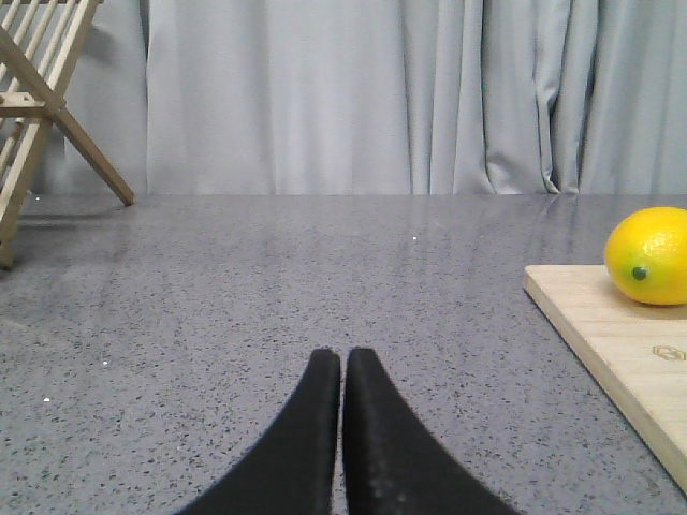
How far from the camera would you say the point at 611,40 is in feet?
2.243

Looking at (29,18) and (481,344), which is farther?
(29,18)

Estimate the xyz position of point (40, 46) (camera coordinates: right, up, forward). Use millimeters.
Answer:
(-341, 212, 599)

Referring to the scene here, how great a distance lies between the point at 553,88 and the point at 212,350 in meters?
0.564

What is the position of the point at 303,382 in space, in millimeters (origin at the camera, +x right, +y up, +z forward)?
(-7, -26, 95)

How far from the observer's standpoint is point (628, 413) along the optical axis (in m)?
0.263

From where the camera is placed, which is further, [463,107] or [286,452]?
[463,107]

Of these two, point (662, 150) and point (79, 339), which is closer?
point (79, 339)

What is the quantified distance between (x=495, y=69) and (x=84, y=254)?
0.543 meters

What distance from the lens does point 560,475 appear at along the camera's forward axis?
23.3cm

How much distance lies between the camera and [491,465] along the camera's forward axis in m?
0.239

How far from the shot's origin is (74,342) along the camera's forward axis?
0.346 m

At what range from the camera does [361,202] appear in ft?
2.253

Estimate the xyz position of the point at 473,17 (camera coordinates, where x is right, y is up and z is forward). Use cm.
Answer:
(16.2, 27.2, 66.5)

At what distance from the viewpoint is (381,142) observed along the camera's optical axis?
73.1cm

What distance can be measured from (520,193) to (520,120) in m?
0.100

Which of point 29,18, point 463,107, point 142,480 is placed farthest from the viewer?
point 463,107

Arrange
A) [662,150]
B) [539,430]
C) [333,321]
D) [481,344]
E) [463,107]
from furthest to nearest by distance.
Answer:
[662,150]
[463,107]
[333,321]
[481,344]
[539,430]

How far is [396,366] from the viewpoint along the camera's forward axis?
31.6cm

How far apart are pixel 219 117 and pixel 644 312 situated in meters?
0.549

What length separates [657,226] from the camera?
1.098 ft

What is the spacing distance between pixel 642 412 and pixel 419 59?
22.13 inches

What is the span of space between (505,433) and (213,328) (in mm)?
200
